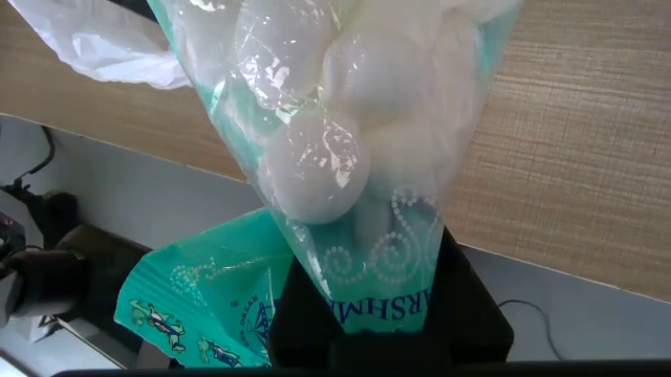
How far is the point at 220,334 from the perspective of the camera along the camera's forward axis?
0.09 m

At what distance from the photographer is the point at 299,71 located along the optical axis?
0.07m

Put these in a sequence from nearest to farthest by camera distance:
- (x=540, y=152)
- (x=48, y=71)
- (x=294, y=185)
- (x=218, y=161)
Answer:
(x=294, y=185)
(x=540, y=152)
(x=218, y=161)
(x=48, y=71)

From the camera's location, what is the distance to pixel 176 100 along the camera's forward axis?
1.303 feet

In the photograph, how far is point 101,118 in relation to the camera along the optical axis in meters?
0.45

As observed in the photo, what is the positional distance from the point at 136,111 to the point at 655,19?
50.6 centimetres

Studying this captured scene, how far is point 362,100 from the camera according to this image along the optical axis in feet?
0.21

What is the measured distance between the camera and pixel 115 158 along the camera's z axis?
4.941ft

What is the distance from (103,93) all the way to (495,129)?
0.47 m

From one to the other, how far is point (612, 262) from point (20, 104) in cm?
76.0

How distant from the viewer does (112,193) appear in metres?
1.52

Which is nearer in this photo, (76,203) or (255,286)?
(255,286)

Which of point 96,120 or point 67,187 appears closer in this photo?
point 96,120

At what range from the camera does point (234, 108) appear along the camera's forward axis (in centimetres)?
7.2

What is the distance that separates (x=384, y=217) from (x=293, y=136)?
0.02m

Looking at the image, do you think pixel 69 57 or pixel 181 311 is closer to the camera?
pixel 181 311

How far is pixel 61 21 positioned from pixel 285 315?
1.023 ft

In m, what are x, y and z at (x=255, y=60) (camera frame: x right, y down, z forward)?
(-0.015, -0.025, 0.067)

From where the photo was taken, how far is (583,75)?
0.25 meters

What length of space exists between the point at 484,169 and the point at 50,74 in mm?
590

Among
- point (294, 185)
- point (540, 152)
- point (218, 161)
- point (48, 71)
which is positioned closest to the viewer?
point (294, 185)

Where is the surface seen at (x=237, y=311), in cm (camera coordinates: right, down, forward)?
(-2.6, 3.3, 9.1)

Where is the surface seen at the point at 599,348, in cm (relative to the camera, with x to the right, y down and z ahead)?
(72.2, 43.5, 91.9)
